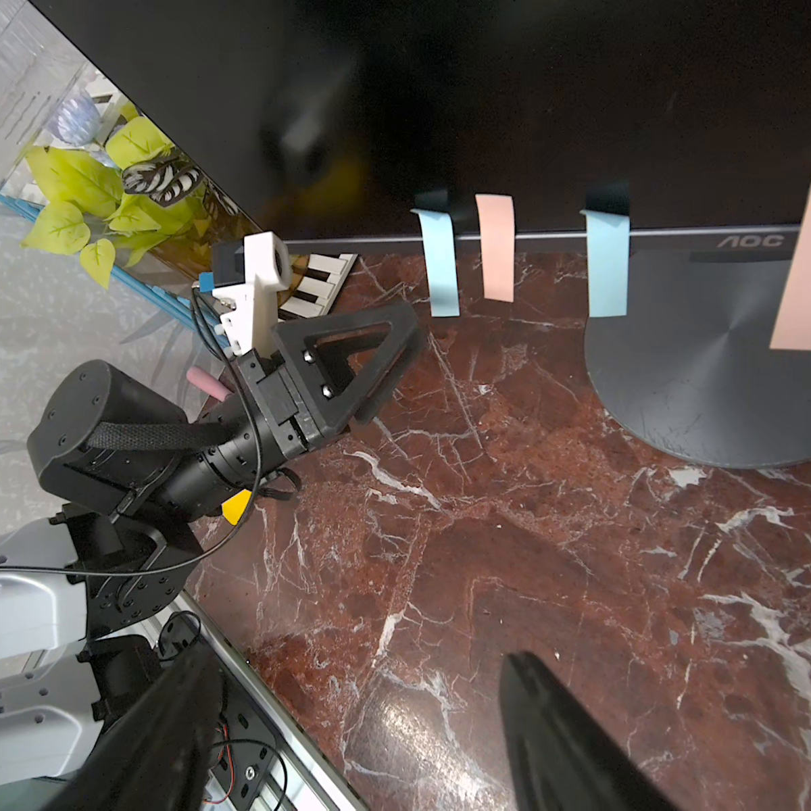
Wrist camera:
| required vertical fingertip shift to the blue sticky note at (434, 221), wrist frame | 5.9 centimeters up. |
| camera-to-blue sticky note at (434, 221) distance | 27.7 centimeters. |
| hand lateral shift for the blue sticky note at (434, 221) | 4.6 centimeters right. |
